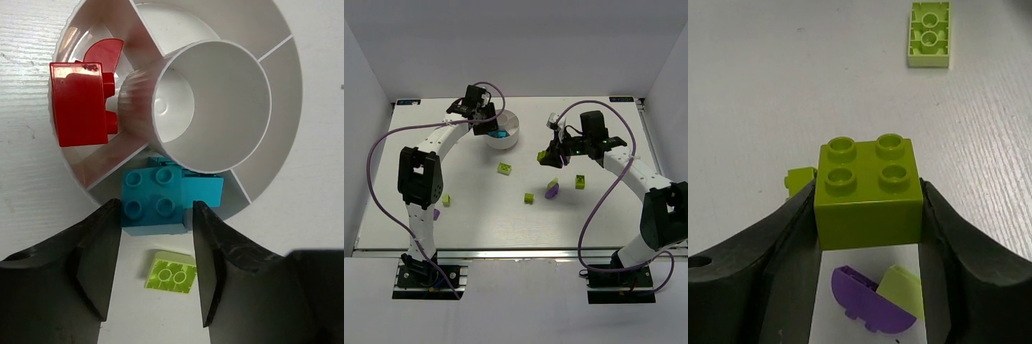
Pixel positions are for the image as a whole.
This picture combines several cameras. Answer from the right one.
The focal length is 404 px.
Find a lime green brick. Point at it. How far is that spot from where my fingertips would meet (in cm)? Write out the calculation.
Where the fingertips would meet: pixel (872, 190), depth ≈ 14.9 cm
Lime green brick: pixel (869, 190), depth ≈ 12.2 cm
Ahead = object depth - fingertip depth = 12.2 - 14.9 = -2.7 cm
Right of the fingertips ≈ 0.0 cm
Down from the fingertips ≈ -0.3 cm
Total distance = sqrt(ahead^2 + right^2 + down^2) = sqrt((-2.7)^2 + 0.0^2 + (-0.3)^2) = 2.7 cm
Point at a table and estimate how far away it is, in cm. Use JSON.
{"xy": [746, 68], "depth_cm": 35.2}
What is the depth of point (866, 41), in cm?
34.1
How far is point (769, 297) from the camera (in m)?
0.08
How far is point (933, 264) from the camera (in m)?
0.09
